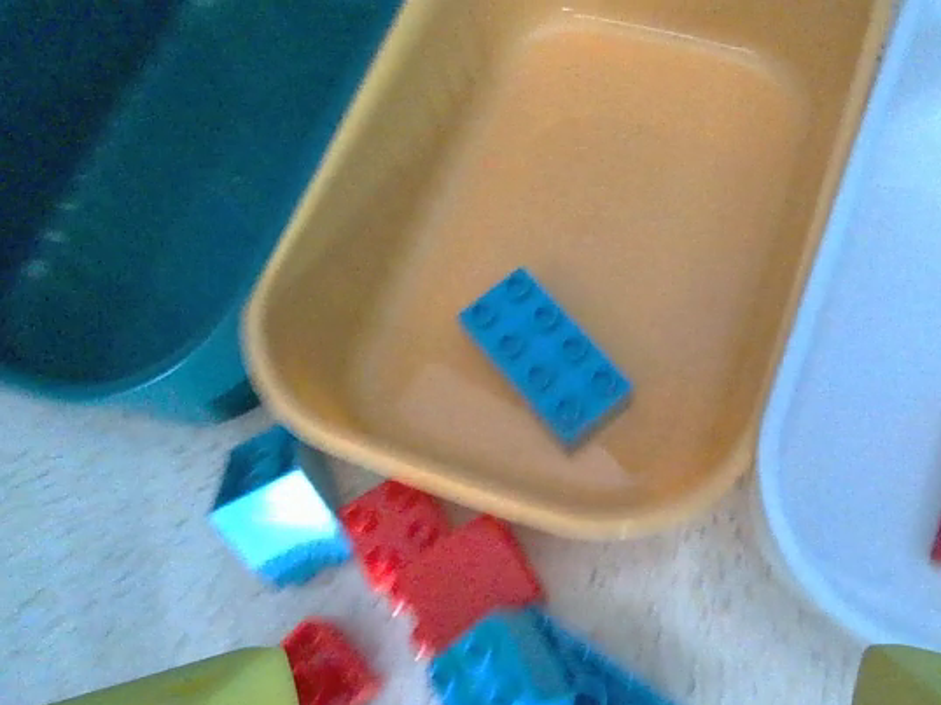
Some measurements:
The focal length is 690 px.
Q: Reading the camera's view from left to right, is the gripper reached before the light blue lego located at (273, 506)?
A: No
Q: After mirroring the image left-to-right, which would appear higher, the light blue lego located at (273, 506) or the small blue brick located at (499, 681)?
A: The light blue lego
